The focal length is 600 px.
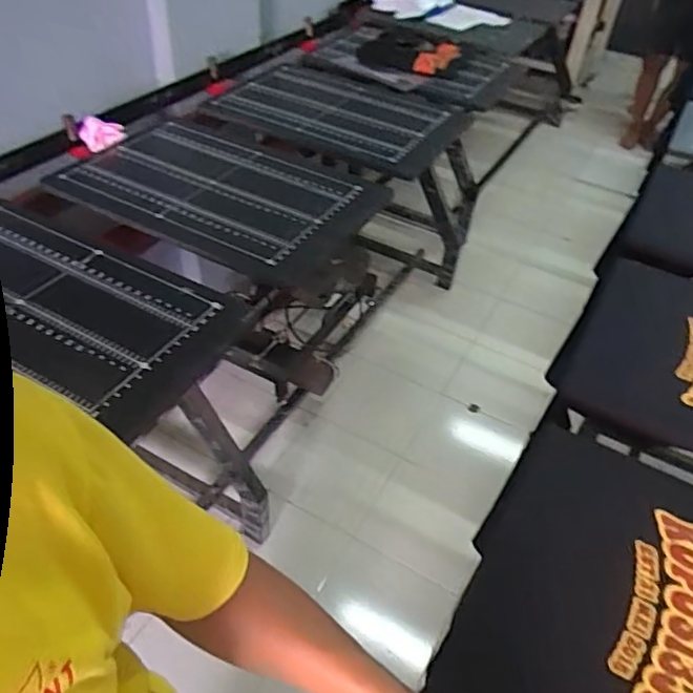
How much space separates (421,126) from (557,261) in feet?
3.896

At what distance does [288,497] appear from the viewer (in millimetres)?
1601

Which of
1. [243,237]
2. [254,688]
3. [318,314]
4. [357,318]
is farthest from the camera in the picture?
[357,318]

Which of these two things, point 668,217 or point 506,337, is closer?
point 668,217

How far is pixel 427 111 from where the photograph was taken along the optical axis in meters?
1.622

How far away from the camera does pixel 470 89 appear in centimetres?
172.0

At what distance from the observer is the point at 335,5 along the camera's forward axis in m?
2.341

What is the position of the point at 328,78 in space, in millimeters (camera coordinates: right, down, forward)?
(-55, -808, 1816)

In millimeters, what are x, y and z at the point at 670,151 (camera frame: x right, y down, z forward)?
(813, -489, 1512)

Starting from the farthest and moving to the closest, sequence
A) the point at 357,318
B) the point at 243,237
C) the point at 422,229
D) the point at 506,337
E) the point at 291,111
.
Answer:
the point at 422,229
the point at 506,337
the point at 357,318
the point at 291,111
the point at 243,237

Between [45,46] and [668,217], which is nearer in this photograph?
[45,46]

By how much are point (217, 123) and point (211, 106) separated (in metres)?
0.102

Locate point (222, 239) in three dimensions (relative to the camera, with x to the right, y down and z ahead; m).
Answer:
(-0.229, -0.196, 1.111)

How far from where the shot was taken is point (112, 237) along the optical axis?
1.163 metres

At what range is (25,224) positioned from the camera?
1.080 m

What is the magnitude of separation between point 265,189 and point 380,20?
1409mm

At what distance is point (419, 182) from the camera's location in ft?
7.430

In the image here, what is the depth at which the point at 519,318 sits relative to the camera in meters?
2.352

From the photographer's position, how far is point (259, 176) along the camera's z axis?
1.291 m

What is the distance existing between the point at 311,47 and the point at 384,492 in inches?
56.22

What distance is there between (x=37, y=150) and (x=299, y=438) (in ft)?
3.274

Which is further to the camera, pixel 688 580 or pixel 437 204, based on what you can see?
pixel 437 204

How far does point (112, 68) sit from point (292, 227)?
0.597m
